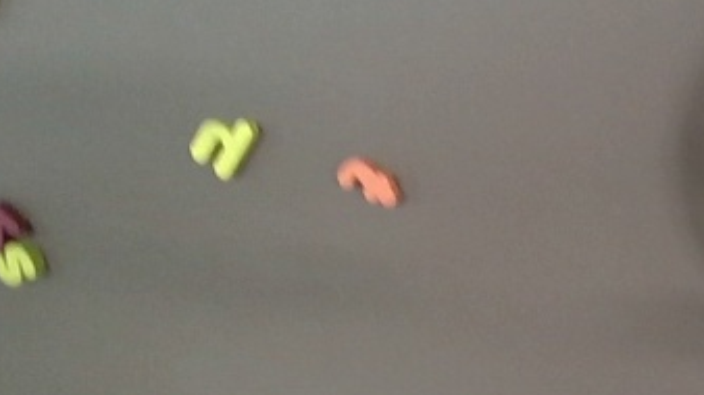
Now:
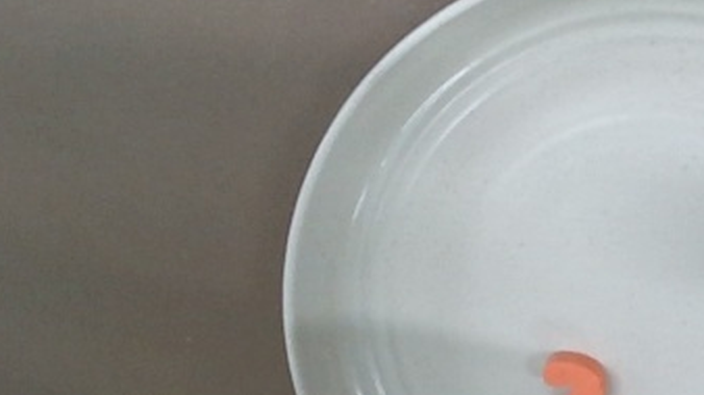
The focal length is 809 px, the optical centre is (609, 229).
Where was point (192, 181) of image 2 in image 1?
[625, 106]
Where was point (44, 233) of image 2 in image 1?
[523, 151]
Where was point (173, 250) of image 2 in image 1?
[611, 151]
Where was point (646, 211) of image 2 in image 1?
out of view
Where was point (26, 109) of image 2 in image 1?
[512, 72]
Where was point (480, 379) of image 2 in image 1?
out of view
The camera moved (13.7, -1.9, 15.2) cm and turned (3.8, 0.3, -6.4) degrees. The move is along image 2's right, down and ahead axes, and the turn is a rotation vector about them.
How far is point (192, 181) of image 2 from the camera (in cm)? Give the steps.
Match in image 1: (625, 106)
Lens distortion: small
Without the rotation = (625, 106) rotated by (-3.8, -0.3, 6.4) degrees = (631, 163)
Shift in x = 631 − 192 = 439 px
Pixels from centre = 631 − 609 = 22 px
Depth = (focal length × move right − pixels from centre × move ahead) ÷ shift = (809 × 13.7 − 22 × 15.2) ÷ 439 = (11083.3 − 334.4) ÷ 439 = 10748.9 ÷ 439 = 24.5 cm
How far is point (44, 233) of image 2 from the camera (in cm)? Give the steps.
Match in image 1: (523, 151)
Lens distortion: too large to triangulate
Depth ≈ 25.3 cm
